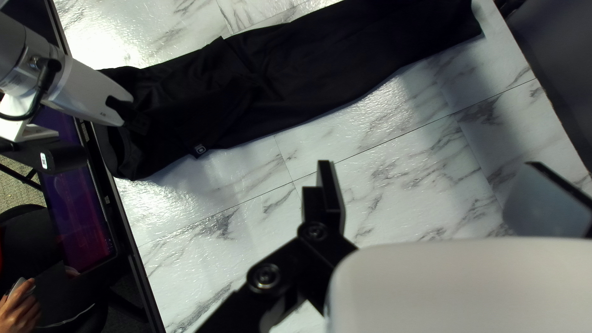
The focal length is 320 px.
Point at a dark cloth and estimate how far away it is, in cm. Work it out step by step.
Location: (274, 75)
Edges: (97, 131), (476, 21)
Size in pixels = sqrt((476 - 97)^2 + (131 - 21)^2) = 395 px
Actual size ≈ 70.4 cm
Depth = focal length * actual size / size in pixels = 320 * 70.4 / 395 = 57.0 cm
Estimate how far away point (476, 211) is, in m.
0.548
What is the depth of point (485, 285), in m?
0.069
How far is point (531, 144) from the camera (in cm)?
55.3
